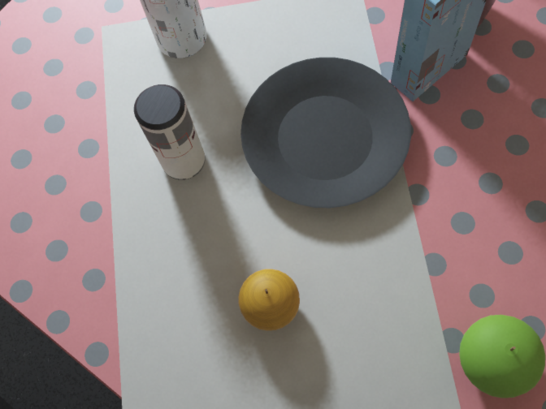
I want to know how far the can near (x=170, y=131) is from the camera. 684 mm
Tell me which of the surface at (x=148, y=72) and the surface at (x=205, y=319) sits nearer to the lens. The surface at (x=205, y=319)
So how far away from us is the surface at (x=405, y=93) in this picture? 813 mm
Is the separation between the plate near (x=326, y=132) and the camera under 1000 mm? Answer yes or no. Yes
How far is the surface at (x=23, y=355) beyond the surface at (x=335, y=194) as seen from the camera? 837 mm
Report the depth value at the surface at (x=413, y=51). 734 mm
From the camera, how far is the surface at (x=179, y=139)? 707 mm
